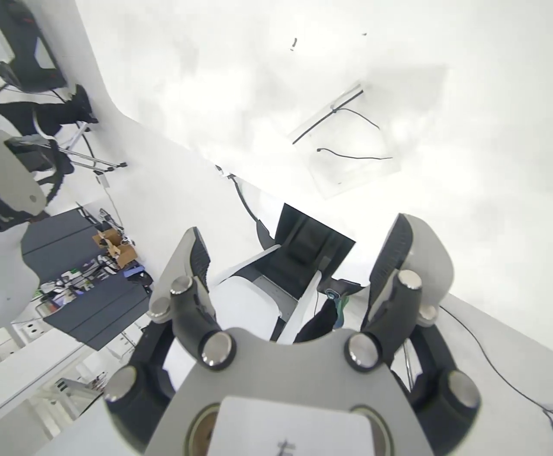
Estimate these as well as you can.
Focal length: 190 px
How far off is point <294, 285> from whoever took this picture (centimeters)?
about 73.2 cm
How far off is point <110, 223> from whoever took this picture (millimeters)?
about 3332 mm
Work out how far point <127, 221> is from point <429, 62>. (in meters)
about 4.068 m
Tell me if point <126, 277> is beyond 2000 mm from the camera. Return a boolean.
true
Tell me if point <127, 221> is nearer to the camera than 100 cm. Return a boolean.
false
